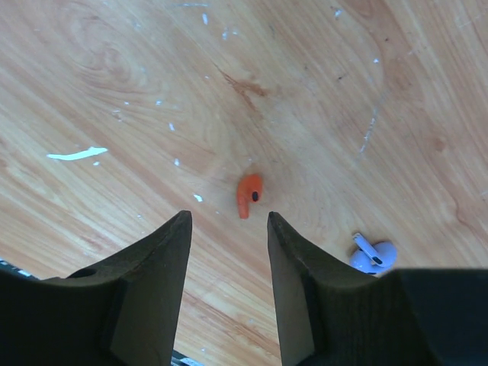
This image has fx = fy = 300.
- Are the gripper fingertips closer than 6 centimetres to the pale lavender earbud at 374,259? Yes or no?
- no
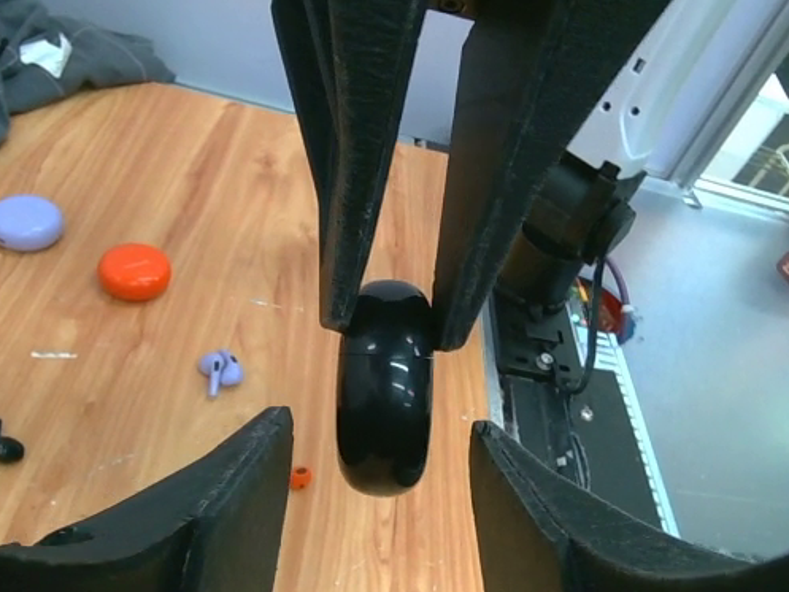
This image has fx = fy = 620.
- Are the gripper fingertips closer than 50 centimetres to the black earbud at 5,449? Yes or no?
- yes
